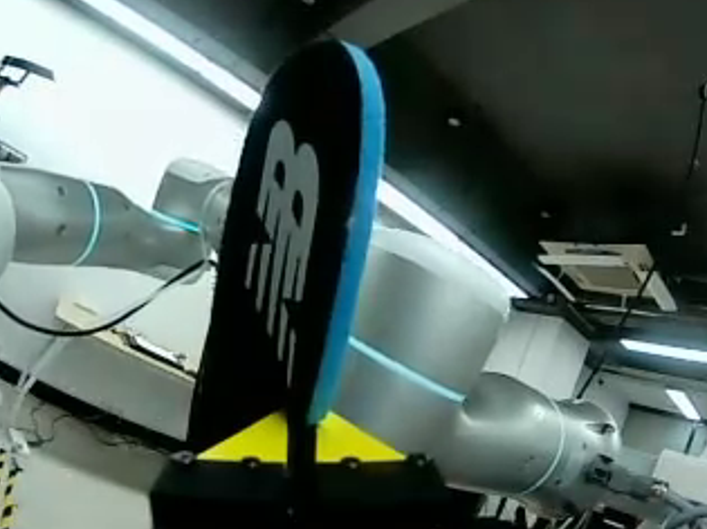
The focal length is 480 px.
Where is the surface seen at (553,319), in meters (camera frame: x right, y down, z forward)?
(2.212, 0.620, 4.877)

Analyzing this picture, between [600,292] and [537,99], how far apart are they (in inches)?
76.26

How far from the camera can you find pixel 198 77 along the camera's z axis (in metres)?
3.025

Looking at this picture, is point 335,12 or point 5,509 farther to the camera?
point 335,12

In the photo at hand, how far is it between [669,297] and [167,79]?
4.042 metres

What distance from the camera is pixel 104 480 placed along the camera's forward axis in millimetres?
2112

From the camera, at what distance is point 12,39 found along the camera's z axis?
2246 millimetres

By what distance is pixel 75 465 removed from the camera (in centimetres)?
207.6

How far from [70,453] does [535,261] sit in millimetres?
4111

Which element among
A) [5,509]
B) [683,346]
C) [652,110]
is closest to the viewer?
[5,509]

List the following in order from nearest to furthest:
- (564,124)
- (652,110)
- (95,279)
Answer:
(652,110)
(95,279)
(564,124)

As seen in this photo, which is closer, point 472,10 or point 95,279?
point 472,10

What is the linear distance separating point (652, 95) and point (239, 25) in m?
2.685

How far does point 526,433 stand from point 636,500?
0.223 m

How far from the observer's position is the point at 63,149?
2.528m

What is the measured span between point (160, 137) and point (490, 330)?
3036 mm

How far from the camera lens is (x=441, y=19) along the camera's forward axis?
2601mm

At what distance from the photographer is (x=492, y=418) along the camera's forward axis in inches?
15.43

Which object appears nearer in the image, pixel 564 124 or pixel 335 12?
pixel 335 12

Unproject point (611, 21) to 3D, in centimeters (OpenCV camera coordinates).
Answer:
(139.4, -123.5, 197.1)

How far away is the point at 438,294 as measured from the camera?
0.328m

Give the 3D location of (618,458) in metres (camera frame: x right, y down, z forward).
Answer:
(0.322, 0.234, 0.469)

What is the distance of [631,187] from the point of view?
3.123 m
